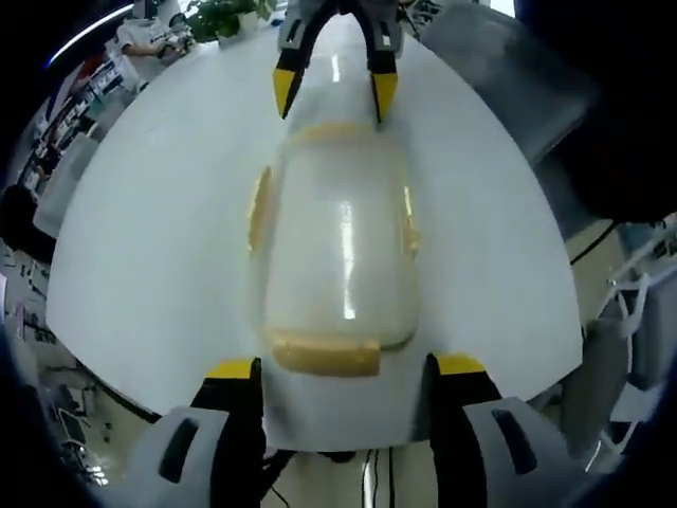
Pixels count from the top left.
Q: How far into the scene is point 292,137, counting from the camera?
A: 201 mm
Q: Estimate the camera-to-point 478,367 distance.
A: 80 mm
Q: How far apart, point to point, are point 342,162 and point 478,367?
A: 178 mm
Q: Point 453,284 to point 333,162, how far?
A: 137 mm
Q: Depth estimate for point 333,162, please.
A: 183 mm
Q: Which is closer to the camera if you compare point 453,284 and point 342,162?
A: Point 453,284
